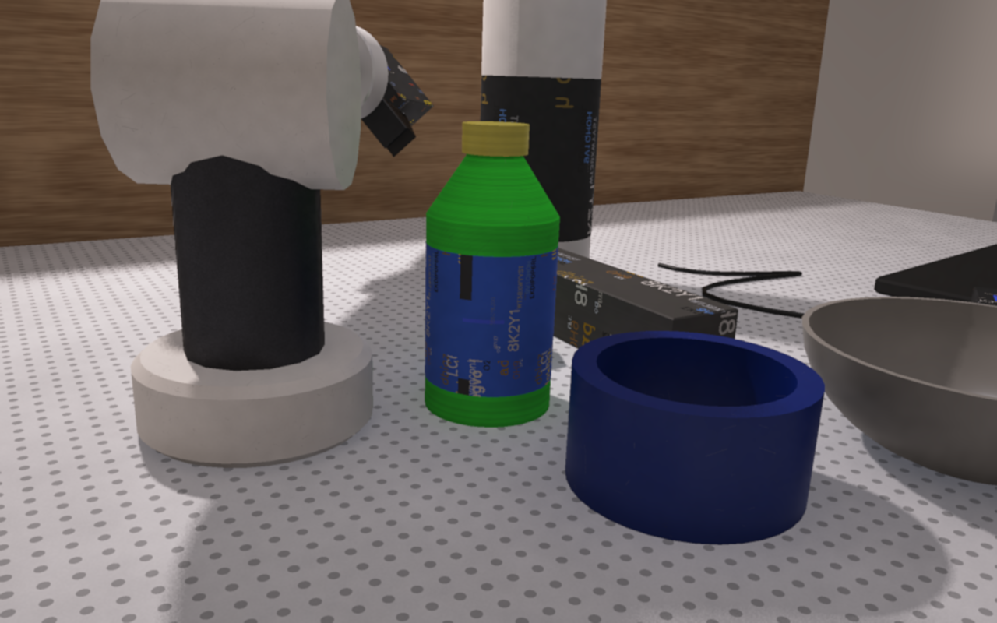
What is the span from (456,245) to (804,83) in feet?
3.332

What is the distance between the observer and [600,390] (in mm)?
287

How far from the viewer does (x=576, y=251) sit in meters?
0.597

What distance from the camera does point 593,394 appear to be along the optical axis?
0.292 meters

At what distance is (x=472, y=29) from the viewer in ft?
2.883

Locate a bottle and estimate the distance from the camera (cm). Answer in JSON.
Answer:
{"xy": [491, 284], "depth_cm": 35.0}

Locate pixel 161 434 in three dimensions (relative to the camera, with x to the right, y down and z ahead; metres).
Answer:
(-0.135, 0.049, 0.322)

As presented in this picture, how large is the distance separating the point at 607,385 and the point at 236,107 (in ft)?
0.552

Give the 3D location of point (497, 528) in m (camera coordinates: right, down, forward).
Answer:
(0.000, 0.077, 0.286)

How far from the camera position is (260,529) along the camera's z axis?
0.280 metres

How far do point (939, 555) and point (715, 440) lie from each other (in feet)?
0.298

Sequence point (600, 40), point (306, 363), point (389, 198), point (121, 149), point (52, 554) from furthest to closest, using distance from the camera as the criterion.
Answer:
1. point (389, 198)
2. point (600, 40)
3. point (306, 363)
4. point (121, 149)
5. point (52, 554)

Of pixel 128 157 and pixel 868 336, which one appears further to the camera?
pixel 868 336

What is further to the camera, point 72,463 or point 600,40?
point 600,40

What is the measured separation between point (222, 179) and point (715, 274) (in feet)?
1.528

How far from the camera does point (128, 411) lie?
37.2cm

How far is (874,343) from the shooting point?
0.414 meters

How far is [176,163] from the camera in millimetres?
310
